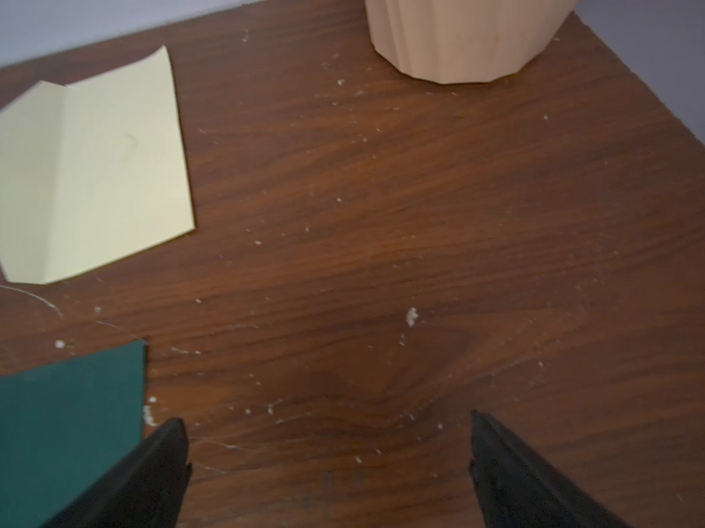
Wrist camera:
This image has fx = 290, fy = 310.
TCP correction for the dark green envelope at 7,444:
7.6 inches left, 3.4 inches down
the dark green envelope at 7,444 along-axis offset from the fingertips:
2.0 inches
